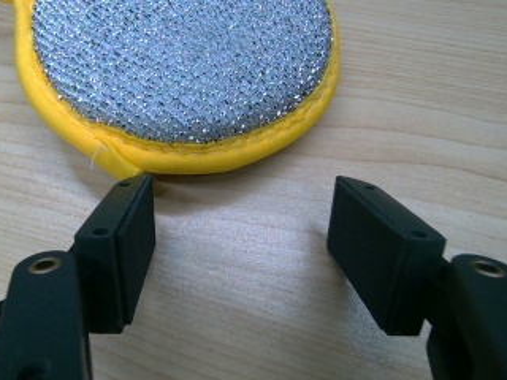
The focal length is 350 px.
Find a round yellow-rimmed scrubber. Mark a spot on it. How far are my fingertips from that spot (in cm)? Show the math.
Where the fingertips would meet: at (242, 209), depth ≈ 11.2 cm
Round yellow-rimmed scrubber: at (179, 86), depth ≈ 11.0 cm
Ahead = object depth - fingertip depth = 11.0 - 11.2 = -0.2 cm
Right of the fingertips ≈ -2.0 cm
Down from the fingertips ≈ -4.0 cm
Distance = √(ahead² + right² + down²) = √((-0.2)² + (-2.0)² + (-4.0)²) = 4.5 cm
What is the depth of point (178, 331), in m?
0.10
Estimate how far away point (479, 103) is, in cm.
14.1
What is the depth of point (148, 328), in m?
0.10
